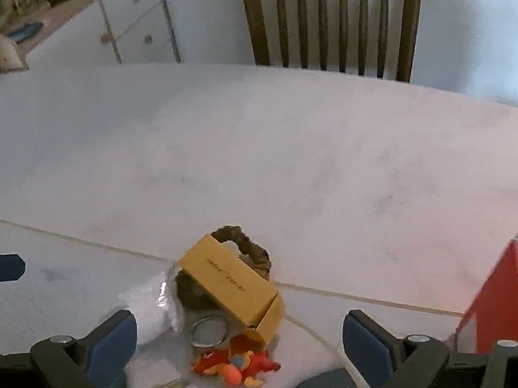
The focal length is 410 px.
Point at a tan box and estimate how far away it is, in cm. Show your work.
Location: (251, 297)
Edge pixels: (196, 244), (278, 326)
Apparent size = √((278 - 196)² + (326 - 244)²) = 116 px
Physical size ≈ 7.5 cm
Depth = focal length × physical size / apparent size = 410 × 7.5 / 116 = 26.5 cm
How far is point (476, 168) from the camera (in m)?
0.335
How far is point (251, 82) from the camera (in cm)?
46.1
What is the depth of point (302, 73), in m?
0.459
